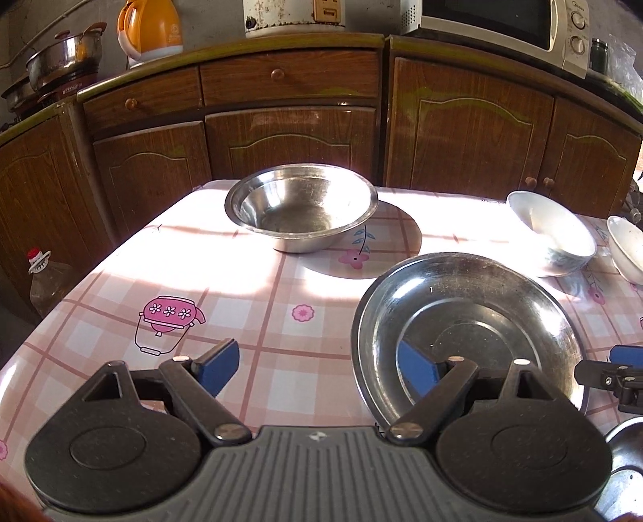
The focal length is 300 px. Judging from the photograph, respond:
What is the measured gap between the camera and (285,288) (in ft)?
0.939

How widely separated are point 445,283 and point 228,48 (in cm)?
58.3

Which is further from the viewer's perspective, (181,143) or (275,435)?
(181,143)

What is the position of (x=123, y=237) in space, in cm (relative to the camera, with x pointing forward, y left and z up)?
(78.9, 61.2, 11.8)

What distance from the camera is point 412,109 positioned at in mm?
510

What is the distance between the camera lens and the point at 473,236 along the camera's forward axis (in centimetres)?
34.7

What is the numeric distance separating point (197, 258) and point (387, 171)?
0.453 metres

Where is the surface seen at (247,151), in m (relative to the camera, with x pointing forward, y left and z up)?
(0.605, 0.159, 0.271)

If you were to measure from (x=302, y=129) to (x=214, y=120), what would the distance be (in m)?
0.196

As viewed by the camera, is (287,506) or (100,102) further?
(100,102)

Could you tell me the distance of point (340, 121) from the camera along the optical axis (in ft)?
1.810

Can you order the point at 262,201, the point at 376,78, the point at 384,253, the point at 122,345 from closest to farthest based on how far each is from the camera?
the point at 122,345 < the point at 384,253 < the point at 262,201 < the point at 376,78

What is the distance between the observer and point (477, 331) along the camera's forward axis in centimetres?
23.8

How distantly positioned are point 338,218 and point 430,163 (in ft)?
1.147

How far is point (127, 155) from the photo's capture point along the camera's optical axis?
609 millimetres

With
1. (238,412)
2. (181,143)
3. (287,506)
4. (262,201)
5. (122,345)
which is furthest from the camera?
(181,143)

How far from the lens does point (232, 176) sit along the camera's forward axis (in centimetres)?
64.7

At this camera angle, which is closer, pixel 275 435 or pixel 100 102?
pixel 275 435

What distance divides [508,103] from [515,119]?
0.039 metres

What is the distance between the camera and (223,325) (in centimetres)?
25.1

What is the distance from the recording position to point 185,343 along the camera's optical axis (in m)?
0.233

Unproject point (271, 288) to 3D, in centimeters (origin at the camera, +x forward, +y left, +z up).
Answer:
(28.6, 4.7, -1.3)

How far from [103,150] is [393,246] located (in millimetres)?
778
